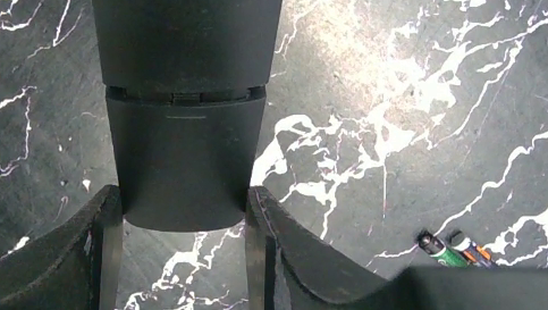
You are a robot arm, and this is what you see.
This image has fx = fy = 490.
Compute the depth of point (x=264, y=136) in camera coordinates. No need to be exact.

28 centimeters.

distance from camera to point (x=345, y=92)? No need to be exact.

27 centimeters.

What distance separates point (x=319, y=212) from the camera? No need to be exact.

29 centimeters.

